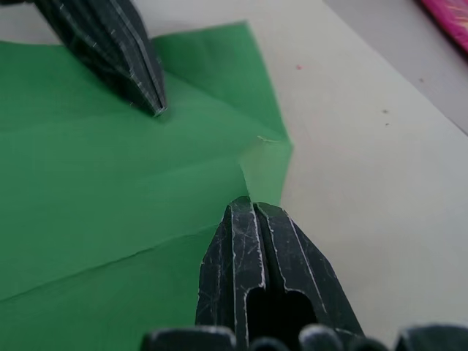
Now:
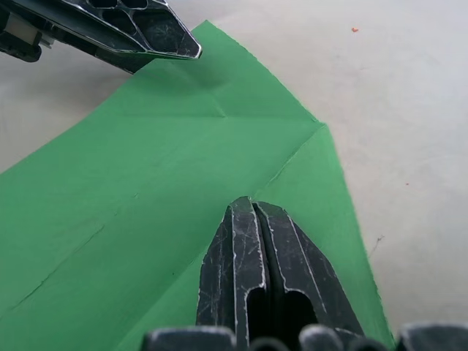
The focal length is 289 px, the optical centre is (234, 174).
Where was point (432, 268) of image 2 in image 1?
hidden
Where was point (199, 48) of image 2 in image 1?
moved
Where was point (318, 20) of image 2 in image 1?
[271, 49]
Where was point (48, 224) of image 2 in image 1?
out of view
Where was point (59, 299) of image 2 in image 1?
out of view
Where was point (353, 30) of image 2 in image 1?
[296, 67]
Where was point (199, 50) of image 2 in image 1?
moved
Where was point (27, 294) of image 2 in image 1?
out of view
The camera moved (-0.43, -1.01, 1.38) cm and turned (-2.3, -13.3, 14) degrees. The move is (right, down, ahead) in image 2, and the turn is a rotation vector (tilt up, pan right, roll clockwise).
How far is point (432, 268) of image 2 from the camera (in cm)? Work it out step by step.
Match in image 1: hidden, so can't triangulate
Depth by eye ≈ 9.7 cm
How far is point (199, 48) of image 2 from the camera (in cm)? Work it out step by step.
Match in image 1: it moved, so can't triangulate
Depth by eye ≈ 12.6 cm
